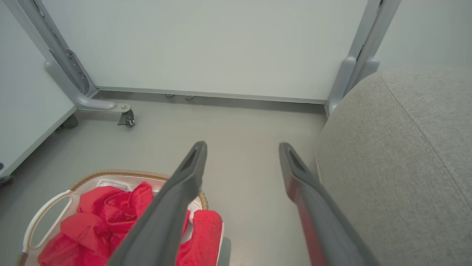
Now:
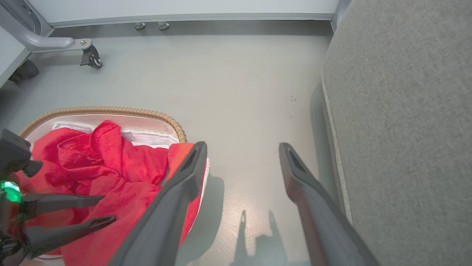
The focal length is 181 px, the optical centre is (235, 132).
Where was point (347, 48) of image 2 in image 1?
[332, 144]
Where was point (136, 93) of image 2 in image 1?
[161, 152]
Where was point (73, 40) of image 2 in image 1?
[115, 104]
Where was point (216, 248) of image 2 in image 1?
out of view
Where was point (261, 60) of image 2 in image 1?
[267, 132]
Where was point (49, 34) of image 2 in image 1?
[94, 95]
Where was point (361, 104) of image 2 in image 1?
[342, 191]
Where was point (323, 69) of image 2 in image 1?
[317, 151]
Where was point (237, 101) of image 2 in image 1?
[246, 167]
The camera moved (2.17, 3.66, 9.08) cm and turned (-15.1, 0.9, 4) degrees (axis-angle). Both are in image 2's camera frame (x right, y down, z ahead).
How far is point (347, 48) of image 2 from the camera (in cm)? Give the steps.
Same point in image 1: (332, 144)
Lens distortion: small
Corrected for the turn = (332, 144) rotated by (15.1, -0.9, -4) degrees = (329, 89)
Parallax in y = 89 - 48 = 41 px
Pixels from centre = 89 - 132 = -43 px
Depth = (focal length × move down - pixels from centre × move ahead) / parallax = (181 × 3.66 - (-43) × 9.08) / 41 = (662.46 - (-390.44)) / 41 = 1052.9 / 41 = 25.7 cm
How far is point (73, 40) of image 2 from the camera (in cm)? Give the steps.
Same point in image 1: (115, 104)
Lens distortion: too large to triangulate
Depth ≈ 51.5 cm
